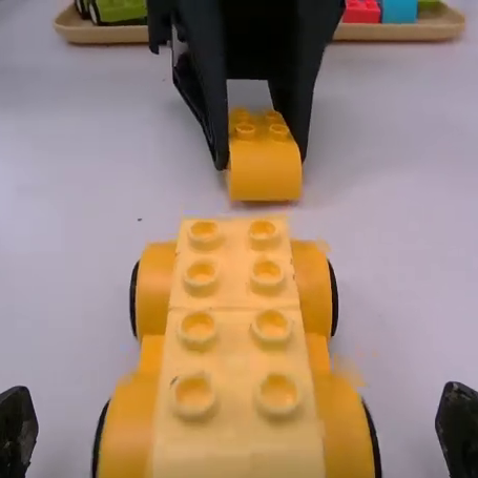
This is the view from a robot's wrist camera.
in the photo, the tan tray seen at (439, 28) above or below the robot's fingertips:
above
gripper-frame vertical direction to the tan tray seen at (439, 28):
up
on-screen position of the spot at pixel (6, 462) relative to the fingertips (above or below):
below
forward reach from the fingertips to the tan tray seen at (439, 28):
33.8 cm
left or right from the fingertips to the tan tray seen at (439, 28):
right
